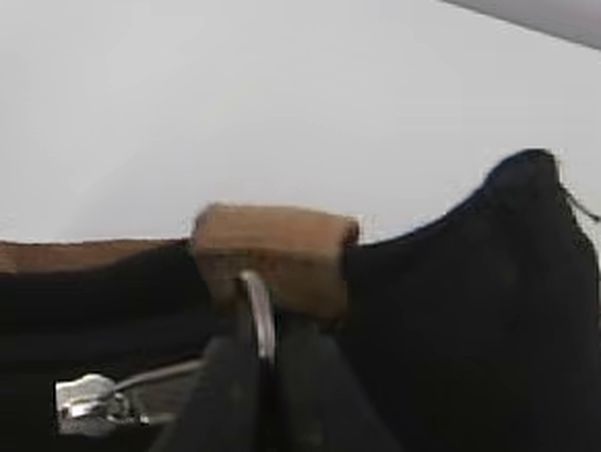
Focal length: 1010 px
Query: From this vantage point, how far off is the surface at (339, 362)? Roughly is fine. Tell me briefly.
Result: Close to 0.11m.
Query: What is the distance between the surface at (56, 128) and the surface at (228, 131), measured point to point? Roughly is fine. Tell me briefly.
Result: Roughly 0.07m.
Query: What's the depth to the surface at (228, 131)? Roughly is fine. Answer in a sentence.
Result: The depth is 0.41m.
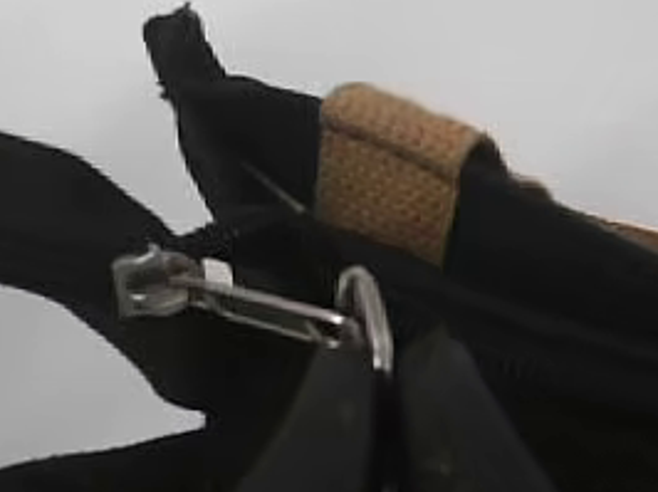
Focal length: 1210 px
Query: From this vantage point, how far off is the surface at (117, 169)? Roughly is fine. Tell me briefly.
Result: Close to 0.43m.
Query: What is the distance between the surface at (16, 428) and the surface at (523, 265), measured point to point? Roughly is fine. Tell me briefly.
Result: Roughly 0.25m.
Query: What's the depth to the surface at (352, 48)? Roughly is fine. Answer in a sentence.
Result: The depth is 0.44m.
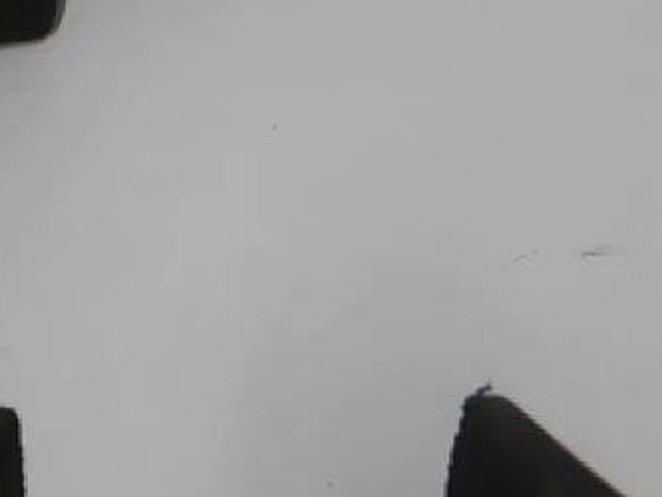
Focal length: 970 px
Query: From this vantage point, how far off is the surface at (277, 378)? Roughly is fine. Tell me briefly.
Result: Close to 0.37m.
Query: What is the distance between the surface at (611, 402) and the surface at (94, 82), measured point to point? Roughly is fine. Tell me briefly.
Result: Roughly 0.27m.
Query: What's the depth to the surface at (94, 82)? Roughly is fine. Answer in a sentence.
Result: The depth is 0.46m.
